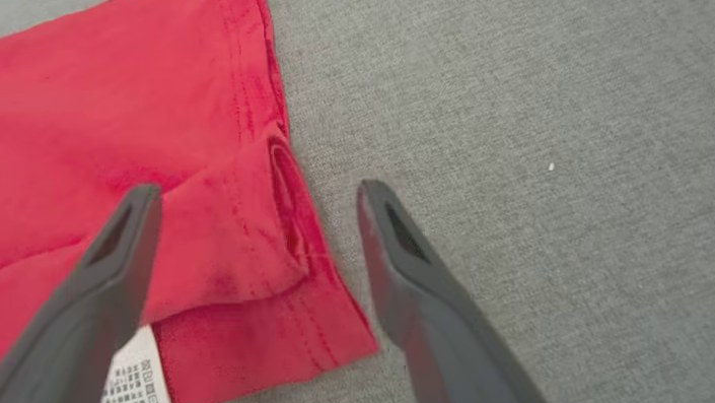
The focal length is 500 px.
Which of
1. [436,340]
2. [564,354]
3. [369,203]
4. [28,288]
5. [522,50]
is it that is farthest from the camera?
[522,50]

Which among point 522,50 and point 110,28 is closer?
point 522,50

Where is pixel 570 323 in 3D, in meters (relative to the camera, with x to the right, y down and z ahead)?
(0.054, 0.031, 0.138)

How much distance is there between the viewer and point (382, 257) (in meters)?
0.09

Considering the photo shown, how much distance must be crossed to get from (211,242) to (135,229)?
0.195 ft

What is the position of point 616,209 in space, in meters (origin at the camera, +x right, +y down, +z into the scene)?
(0.071, 0.002, 0.151)

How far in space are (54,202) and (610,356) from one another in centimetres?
19.7

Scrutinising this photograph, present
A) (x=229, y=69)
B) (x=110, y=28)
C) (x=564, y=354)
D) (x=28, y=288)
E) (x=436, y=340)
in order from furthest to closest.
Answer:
(x=110, y=28) > (x=229, y=69) > (x=28, y=288) > (x=564, y=354) > (x=436, y=340)

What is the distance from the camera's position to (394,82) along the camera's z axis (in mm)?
188

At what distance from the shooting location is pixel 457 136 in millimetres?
172

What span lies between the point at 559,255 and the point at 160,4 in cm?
22.1

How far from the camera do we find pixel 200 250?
148 millimetres

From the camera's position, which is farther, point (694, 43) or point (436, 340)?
point (694, 43)

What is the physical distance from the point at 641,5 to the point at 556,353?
130 mm

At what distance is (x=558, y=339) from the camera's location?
0.450 feet

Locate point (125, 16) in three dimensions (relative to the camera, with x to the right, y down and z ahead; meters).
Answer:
(-0.124, -0.100, 0.248)

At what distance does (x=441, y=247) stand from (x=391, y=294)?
0.07 m

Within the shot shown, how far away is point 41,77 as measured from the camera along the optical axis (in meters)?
0.24

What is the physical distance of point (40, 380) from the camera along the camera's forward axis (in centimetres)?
6.1

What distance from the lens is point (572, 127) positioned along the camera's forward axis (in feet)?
0.55

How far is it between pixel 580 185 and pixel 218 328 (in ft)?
0.38

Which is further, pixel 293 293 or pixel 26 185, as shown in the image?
pixel 26 185

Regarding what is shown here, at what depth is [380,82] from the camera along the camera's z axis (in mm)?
189
